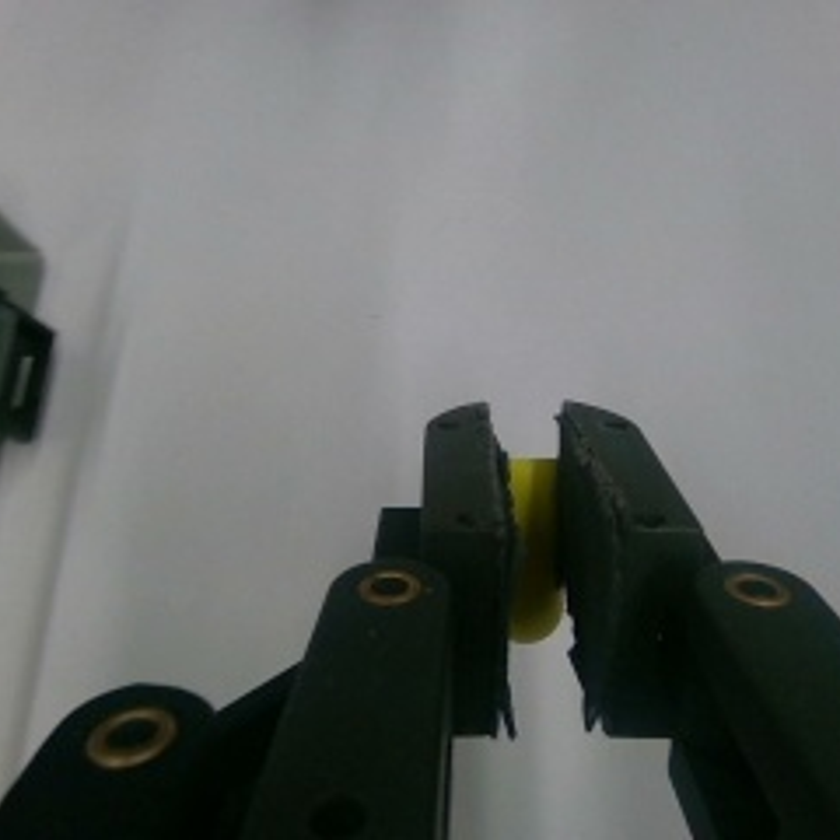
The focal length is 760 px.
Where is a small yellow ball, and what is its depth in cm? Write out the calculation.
Pixel: (533, 561)
Endpoints: (535, 460), (535, 642)
Size in the image = 642 - 460 = 182 px
Physical size ≈ 2.3 cm
Distance from the camera = focal length × physical size / size in the image = 760 × 2.3 / 182 = 9.6 cm
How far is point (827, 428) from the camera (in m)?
0.161
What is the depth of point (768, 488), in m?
0.158
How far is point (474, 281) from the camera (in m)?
0.179
